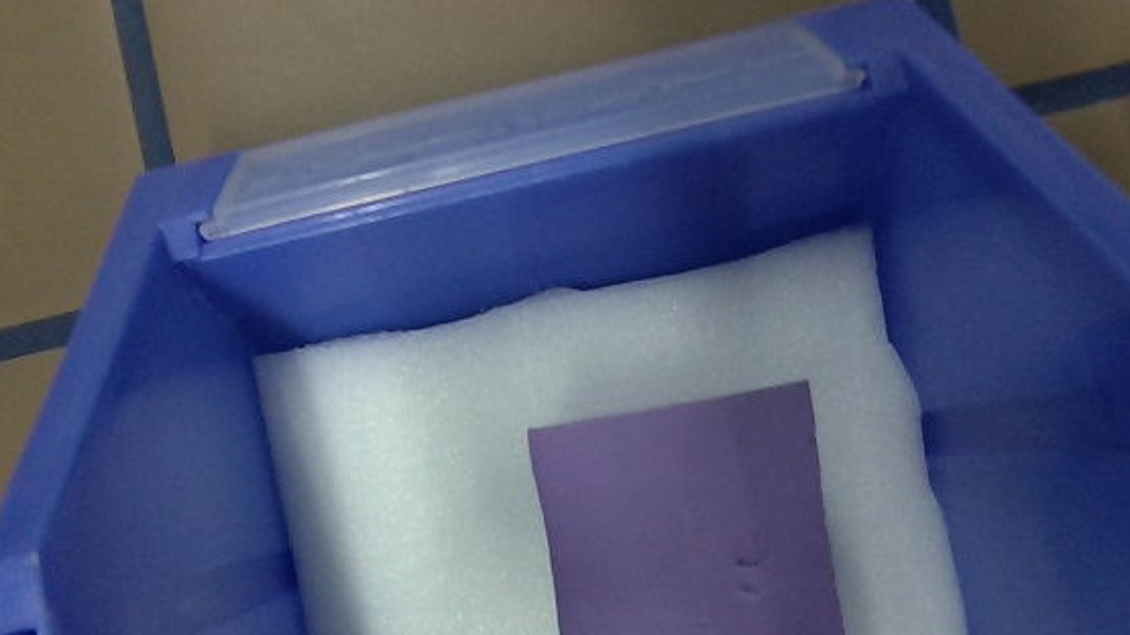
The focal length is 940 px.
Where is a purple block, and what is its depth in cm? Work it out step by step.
Position in the image: (683, 513)
Edges: (555, 571), (825, 530)
Apparent size = √((825 − 555)² + (571 − 530)²) = 273 px
Actual size ≈ 5.5 cm
Distance from the camera = focal length × actual size / apparent size = 940 × 5.5 / 273 = 18.9 cm
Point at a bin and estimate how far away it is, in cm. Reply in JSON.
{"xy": [135, 576], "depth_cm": 17.8}
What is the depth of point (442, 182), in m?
0.219
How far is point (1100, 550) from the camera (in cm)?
17.2
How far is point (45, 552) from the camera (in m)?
0.152
